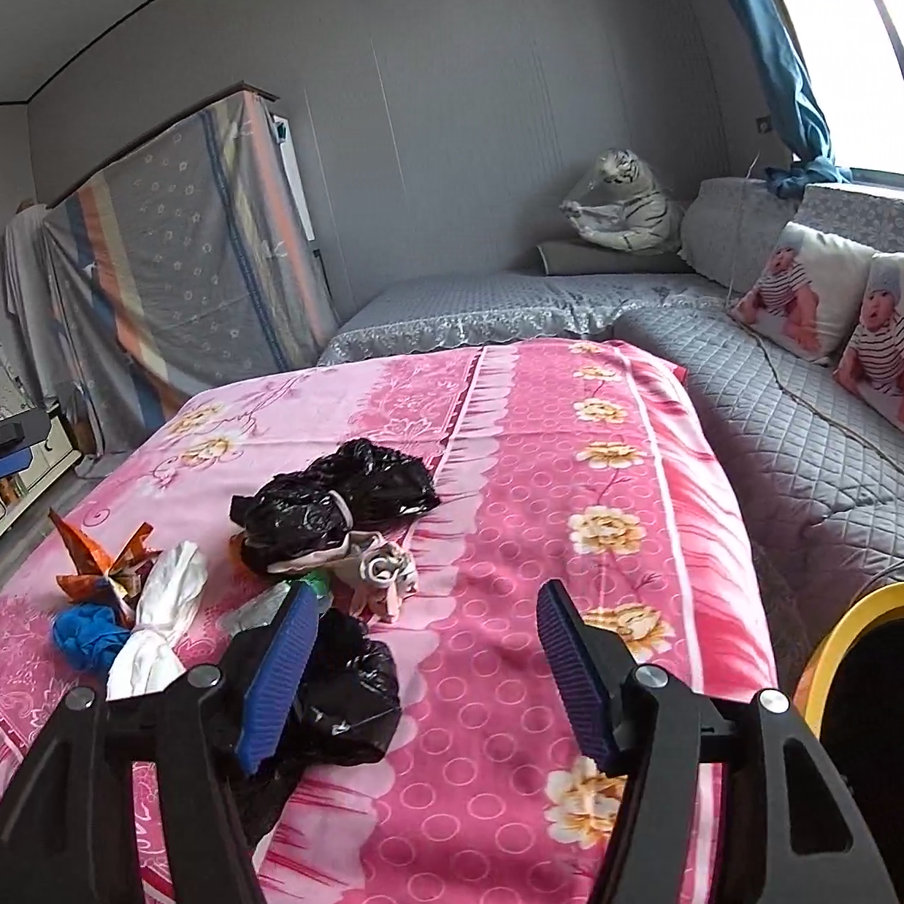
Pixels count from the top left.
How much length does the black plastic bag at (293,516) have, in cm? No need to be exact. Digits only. 13
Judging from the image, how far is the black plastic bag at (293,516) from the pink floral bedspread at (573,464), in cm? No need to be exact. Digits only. 21
